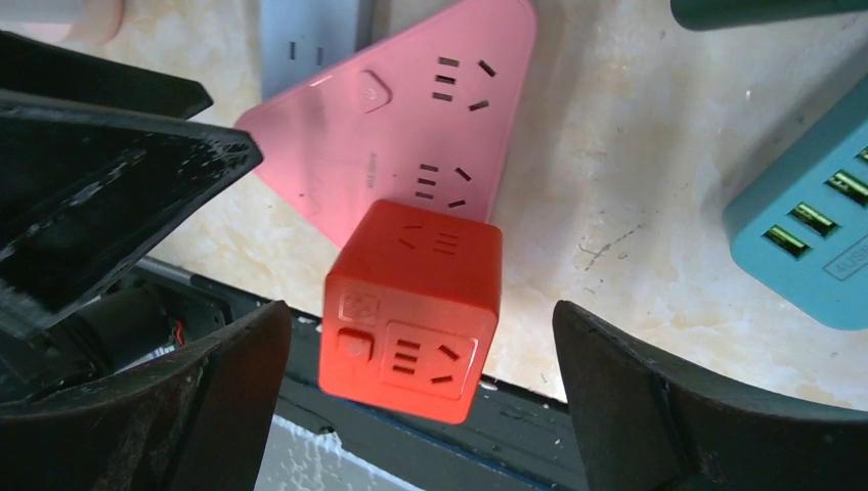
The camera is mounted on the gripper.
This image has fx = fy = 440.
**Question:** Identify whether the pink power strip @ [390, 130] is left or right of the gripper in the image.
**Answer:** Left!

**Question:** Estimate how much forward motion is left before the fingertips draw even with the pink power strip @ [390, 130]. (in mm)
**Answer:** It's 70 millimetres.

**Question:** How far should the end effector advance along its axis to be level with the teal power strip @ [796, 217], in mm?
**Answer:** 15 millimetres more.

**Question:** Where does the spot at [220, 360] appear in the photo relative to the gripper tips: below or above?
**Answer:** In the photo, the spot at [220, 360] is below the gripper tips.

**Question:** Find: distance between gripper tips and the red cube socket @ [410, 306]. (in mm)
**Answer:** About 6 millimetres straight-line.

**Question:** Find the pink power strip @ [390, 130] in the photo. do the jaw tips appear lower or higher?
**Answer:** In the photo, the jaw tips appear lower than the pink power strip @ [390, 130].

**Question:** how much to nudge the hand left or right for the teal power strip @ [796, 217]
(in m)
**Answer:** About 0.118 metres to the right, I think.

